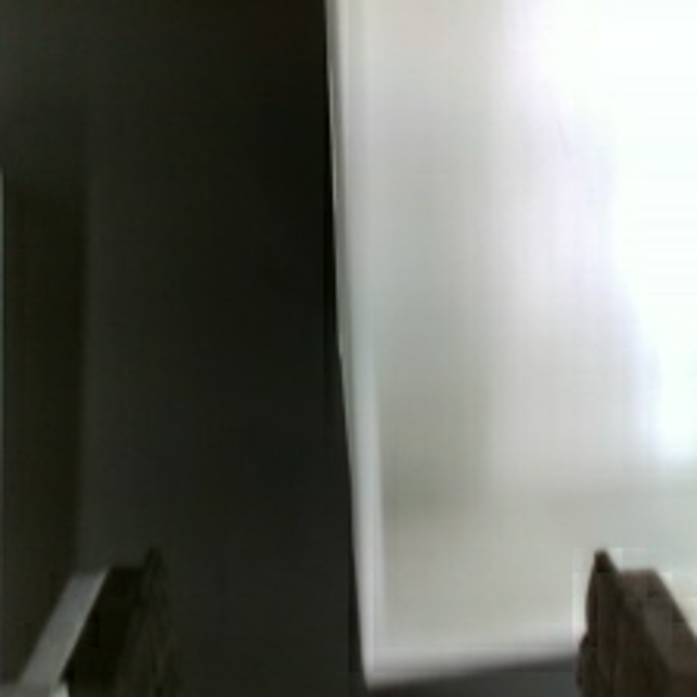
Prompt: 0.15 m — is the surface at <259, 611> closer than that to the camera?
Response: No

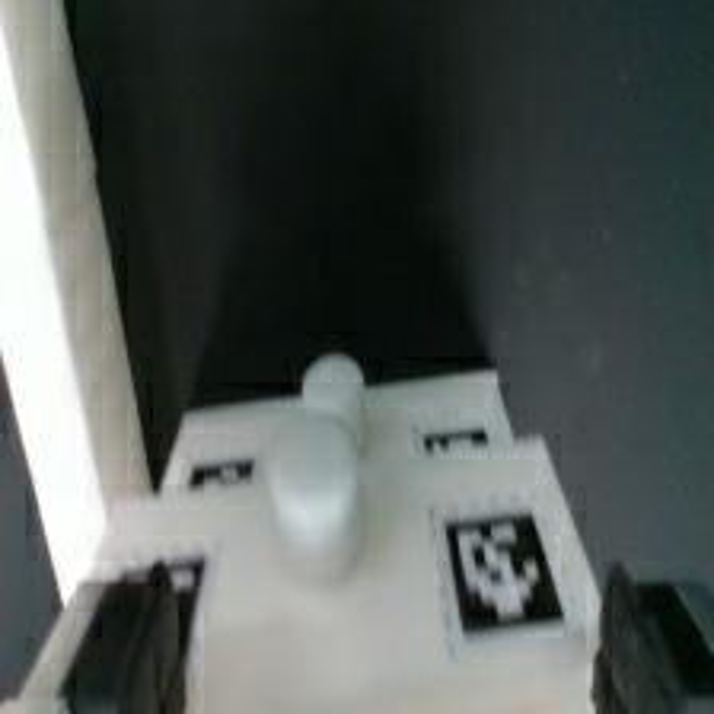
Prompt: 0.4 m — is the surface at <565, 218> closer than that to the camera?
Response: Yes

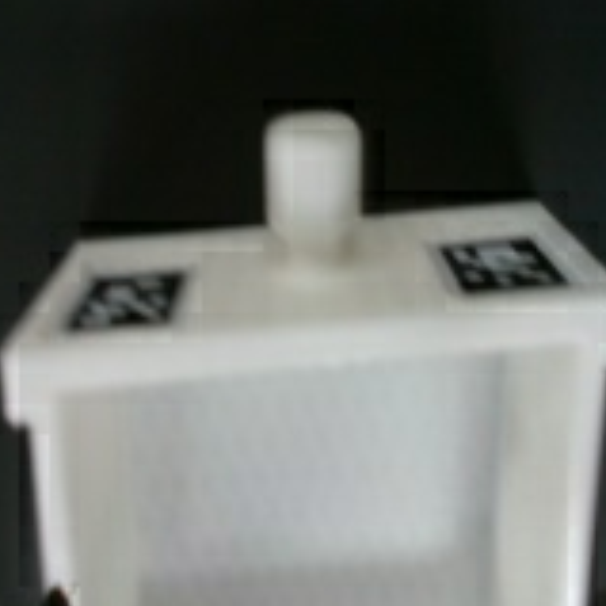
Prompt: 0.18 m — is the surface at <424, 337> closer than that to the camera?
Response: Yes

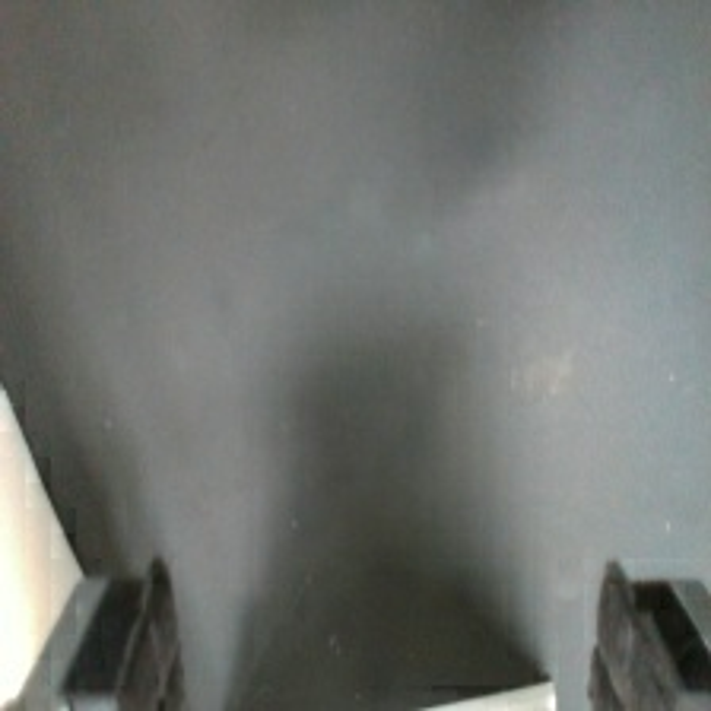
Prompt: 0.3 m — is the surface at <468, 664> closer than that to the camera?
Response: Yes

